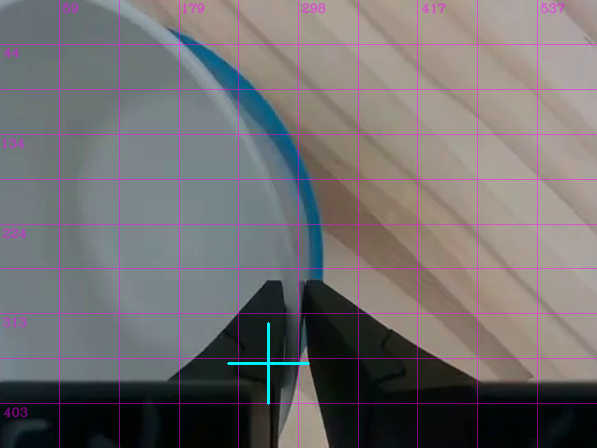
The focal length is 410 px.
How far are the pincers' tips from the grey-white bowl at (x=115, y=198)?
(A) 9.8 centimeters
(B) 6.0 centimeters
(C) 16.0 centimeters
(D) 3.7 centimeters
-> (A)
